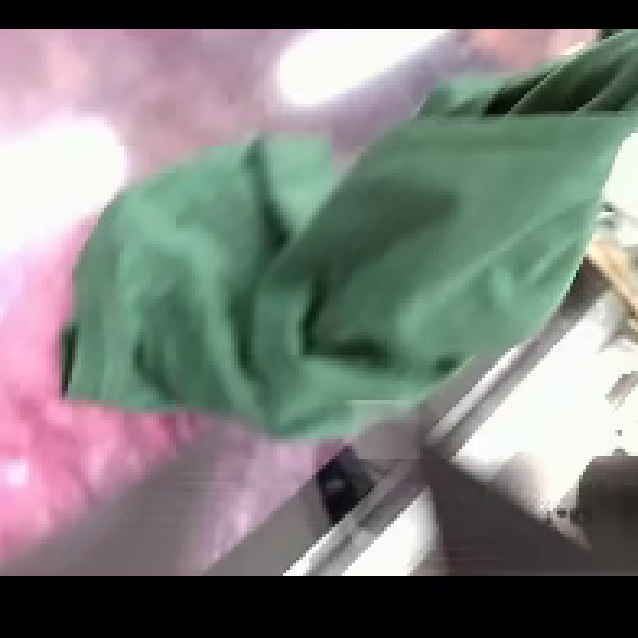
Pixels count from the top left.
the surface at x=112, y=444 depth estimate: 48.2 centimeters
larger camera distance the surface at x=633, y=301 or the surface at x=79, y=336: The surface at x=633, y=301
estimated depth of the surface at x=122, y=421: 48.9 centimeters
depth order the surface at x=118, y=275 vs the surface at x=594, y=333 - farther: The surface at x=594, y=333
depth reading for the surface at x=584, y=294: 83.7 centimeters
